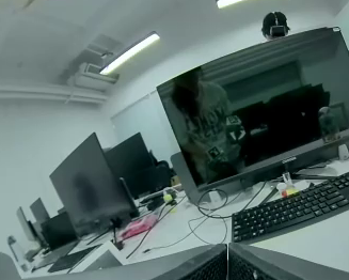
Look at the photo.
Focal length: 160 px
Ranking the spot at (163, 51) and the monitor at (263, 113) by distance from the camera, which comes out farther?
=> spot at (163, 51)
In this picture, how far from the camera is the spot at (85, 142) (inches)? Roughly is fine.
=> 28
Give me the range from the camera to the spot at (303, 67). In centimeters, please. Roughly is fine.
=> 35
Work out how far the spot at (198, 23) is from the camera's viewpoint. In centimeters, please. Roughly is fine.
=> 291
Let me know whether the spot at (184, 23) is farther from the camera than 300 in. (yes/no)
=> no
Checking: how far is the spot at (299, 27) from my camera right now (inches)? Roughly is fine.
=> 85
